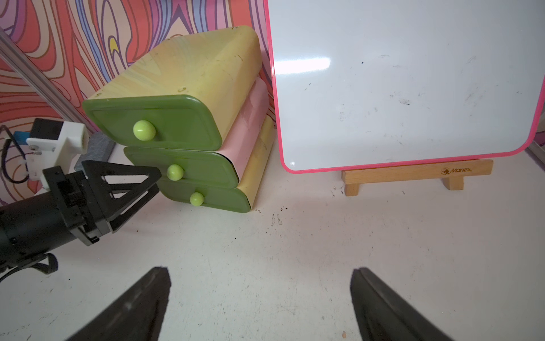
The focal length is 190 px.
To centre the whiteboard at (406, 82) by extending the frame, which side should I extend, right or left?
right
Drag the whiteboard at (406, 82) horizontally toward the nearest side edge of the frame. Which of its sides is at the back, right or left?
left
